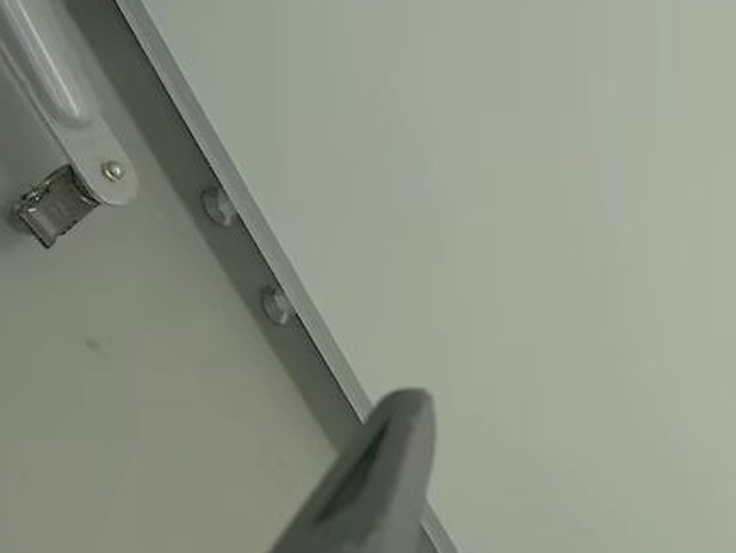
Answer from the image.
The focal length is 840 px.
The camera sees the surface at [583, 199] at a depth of 23 in.
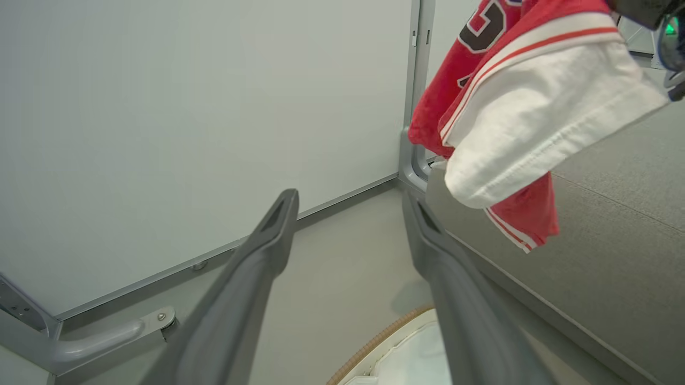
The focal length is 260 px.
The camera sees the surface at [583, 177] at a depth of 15 in.
